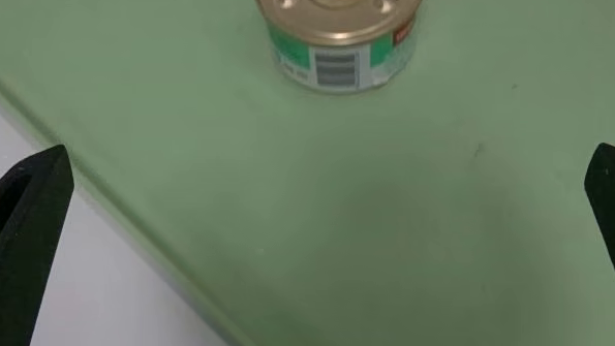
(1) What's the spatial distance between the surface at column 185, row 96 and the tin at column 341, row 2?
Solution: 7.6 centimetres
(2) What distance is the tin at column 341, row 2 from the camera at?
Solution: 25.4 centimetres
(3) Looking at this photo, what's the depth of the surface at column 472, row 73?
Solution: 27.3 centimetres
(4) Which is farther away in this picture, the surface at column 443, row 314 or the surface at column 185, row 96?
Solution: the surface at column 185, row 96
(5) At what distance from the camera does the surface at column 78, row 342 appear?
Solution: 23.6 centimetres
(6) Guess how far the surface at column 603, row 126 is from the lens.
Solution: 25.7 centimetres
